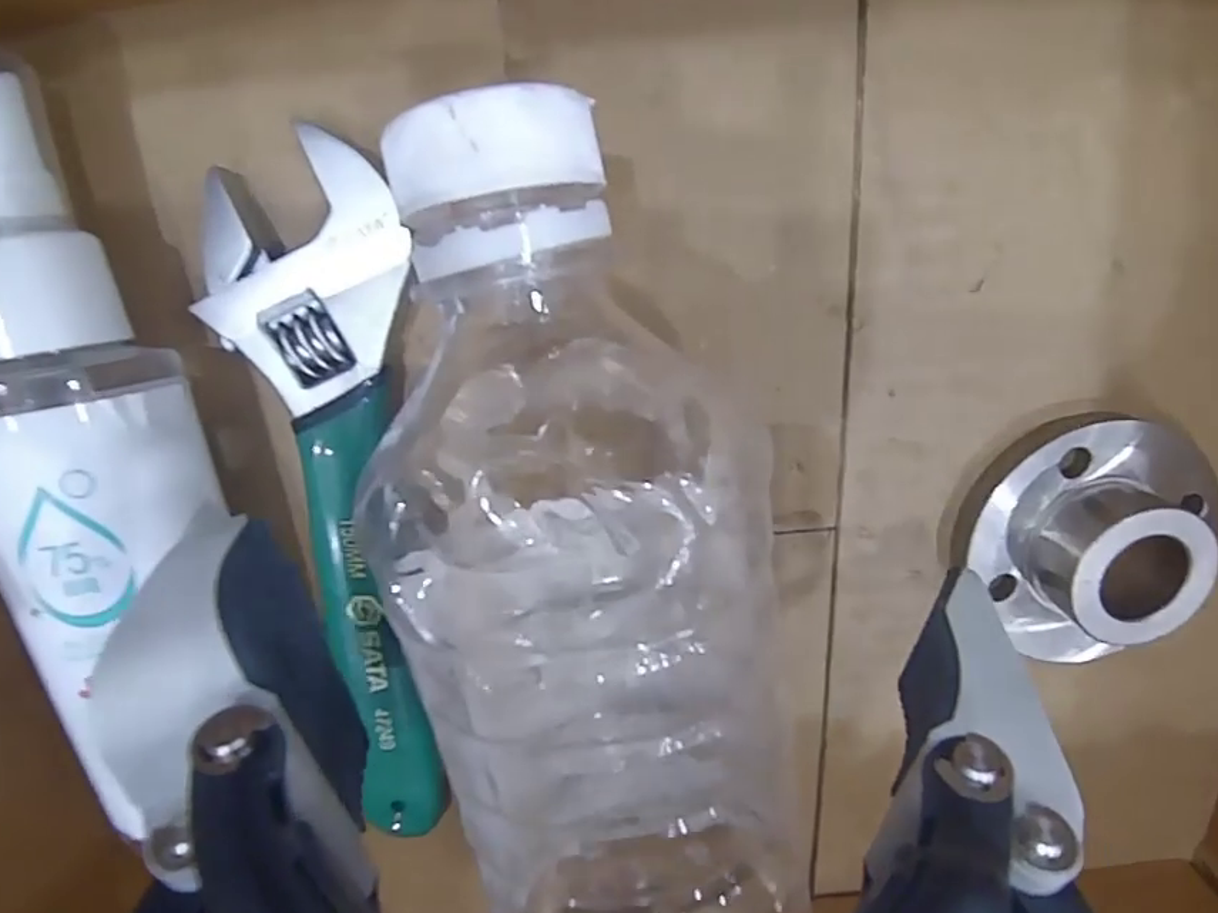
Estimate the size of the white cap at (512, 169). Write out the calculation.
True span ≈ 2.9 cm
Endpoints: (395, 197), (599, 149)
Apparent span = √((599 − 395)² + (197 − 149)²) = 210 px
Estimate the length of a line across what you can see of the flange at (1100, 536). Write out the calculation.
True span ≈ 4.7 cm
Endpoints: (1039, 435), (1161, 636)
Apparent span = √((1161 − 1039)² + (636 − 435)²) = 235 px
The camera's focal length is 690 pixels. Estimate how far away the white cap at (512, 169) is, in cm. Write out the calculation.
Depth = focal length × true span ÷ apparent span = 690 × 2.9 ÷ 210 = 9.5 cm
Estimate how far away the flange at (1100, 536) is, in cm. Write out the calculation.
Depth = focal length × true span ÷ apparent span = 690 × 4.7 ÷ 235 = 13.8 cm
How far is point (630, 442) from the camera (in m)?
0.092
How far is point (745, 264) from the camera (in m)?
0.131
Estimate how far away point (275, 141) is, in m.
0.124
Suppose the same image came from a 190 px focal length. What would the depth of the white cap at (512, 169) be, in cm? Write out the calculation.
Depth = focal length × true span ÷ apparent span = 190 × 2.9 ÷ 210 = 2.6 cm
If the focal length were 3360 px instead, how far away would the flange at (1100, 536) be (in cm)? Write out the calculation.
Depth = focal length × true span ÷ apparent span = 3360 × 4.7 ÷ 235 = 67.2 cm
